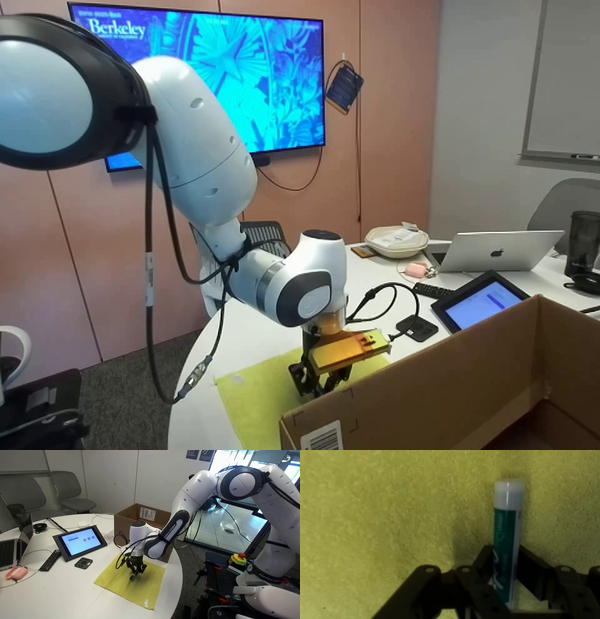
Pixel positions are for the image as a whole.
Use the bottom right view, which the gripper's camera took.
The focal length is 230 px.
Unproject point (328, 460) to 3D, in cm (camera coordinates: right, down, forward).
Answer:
(-7.9, -4.8, 15.5)

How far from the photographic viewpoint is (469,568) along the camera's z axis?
0.429 ft

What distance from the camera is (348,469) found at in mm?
157

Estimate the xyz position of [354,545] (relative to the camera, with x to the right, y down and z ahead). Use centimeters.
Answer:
(-7.0, 0.8, 17.6)

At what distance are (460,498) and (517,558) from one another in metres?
0.058

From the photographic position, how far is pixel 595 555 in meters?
0.177

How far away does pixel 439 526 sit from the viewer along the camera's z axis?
17.0cm

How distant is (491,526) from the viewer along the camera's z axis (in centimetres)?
17.0

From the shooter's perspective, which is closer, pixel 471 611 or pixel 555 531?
pixel 471 611

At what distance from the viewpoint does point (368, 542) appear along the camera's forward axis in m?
0.175

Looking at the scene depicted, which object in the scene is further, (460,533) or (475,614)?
(460,533)

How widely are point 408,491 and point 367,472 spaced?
29 millimetres

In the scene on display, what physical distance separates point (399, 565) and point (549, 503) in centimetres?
12.1

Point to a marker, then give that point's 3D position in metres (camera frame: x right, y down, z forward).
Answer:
(504, 531), at (0.035, -0.002, 0.148)

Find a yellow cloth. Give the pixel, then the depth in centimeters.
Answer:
(383, 505), 16.5 centimeters

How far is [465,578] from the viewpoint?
121 millimetres

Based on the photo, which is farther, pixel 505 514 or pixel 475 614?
pixel 505 514

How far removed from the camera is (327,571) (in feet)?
0.602
